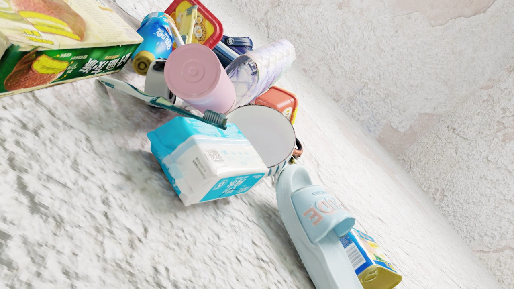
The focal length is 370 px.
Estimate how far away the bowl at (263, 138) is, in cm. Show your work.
Edge pixels: (240, 106), (285, 166)
True size across the view ≈ 11.3 cm
Size in pixels = √((285 − 240)² + (166 − 106)²) = 75 px
Depth = focal length × true size / size in pixels = 370 × 11.3 / 75 = 55.7 cm
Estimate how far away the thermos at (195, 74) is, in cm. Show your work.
Edge pixels: (165, 80), (231, 80)
True size across the view ≈ 9.1 cm
Size in pixels = 231 − 165 = 66 px
Depth = focal length × true size / size in pixels = 370 × 9.1 / 66 = 51.0 cm
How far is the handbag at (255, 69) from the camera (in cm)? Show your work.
Edge pixels: (233, 87), (293, 46)
True size across the view ≈ 14.7 cm
Size in pixels = √((293 − 233)² + (87 − 46)²) = 73 px
Depth = focal length × true size / size in pixels = 370 × 14.7 / 73 = 74.5 cm
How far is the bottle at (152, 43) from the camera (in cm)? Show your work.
Edge pixels: (158, 11), (145, 75)
True size across the view ≈ 10.6 cm
Size in pixels = √((158 − 145)² + (75 − 11)²) = 65 px
Depth = focal length × true size / size in pixels = 370 × 10.6 / 65 = 60.3 cm
